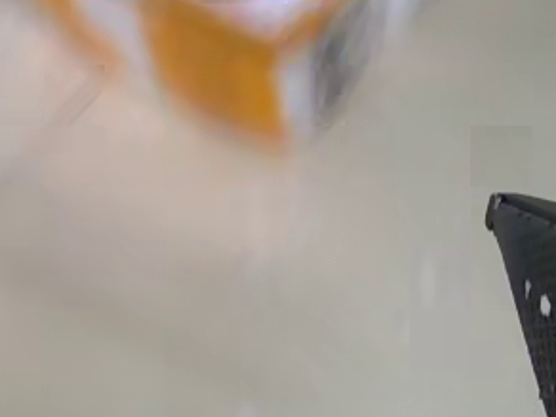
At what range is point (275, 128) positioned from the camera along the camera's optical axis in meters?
0.314

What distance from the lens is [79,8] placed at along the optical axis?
1.028 feet

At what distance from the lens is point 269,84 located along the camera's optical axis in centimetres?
27.4

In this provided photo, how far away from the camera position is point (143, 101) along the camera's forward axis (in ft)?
1.133

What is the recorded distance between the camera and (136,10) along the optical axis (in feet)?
0.919

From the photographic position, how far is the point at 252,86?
0.283 m

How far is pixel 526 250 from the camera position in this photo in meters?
0.101

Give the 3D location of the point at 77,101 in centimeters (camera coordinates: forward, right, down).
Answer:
(35.0, -9.6, -5.1)

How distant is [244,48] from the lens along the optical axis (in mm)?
258

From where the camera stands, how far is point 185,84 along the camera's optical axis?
0.314 m
